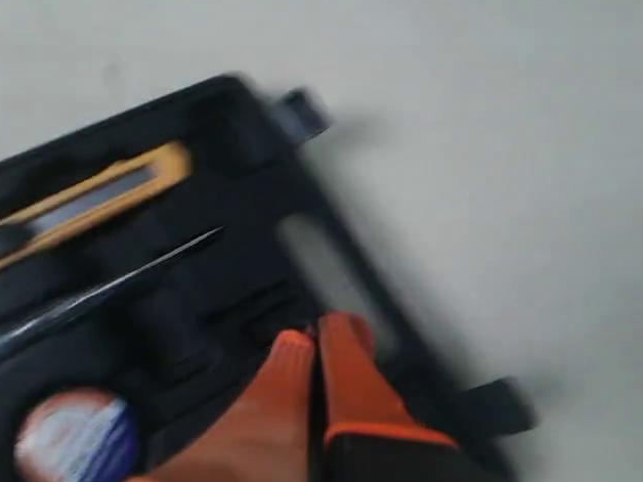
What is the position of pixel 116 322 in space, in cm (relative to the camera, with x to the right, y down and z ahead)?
(-10.1, 4.0, 25.1)

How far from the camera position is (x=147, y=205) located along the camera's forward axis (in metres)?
0.267

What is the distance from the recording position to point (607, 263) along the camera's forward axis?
0.331m

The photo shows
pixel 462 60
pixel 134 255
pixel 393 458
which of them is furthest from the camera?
pixel 462 60

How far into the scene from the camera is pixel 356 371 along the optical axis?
9.1 centimetres

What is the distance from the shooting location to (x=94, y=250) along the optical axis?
0.844ft

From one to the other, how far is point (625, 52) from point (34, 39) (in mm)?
398

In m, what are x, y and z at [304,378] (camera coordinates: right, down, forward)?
(-0.003, 0.024, 0.089)

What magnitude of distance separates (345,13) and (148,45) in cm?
12.9

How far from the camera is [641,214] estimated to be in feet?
1.128

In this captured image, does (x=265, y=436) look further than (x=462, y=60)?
No

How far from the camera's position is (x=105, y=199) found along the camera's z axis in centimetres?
26.1

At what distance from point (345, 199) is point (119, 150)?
130 millimetres

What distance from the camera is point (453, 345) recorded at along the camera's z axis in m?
0.302

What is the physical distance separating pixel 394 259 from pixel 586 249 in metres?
0.129

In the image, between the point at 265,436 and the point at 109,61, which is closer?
the point at 265,436

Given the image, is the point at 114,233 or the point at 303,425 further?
the point at 114,233

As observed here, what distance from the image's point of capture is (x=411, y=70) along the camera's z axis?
33.4 cm

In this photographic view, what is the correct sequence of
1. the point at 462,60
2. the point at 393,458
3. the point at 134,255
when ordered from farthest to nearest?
the point at 462,60, the point at 134,255, the point at 393,458

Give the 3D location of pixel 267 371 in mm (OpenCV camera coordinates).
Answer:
(-10, 23, 91)

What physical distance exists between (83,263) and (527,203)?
26.6 cm

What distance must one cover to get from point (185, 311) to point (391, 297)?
10.8 cm

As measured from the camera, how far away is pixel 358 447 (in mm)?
69
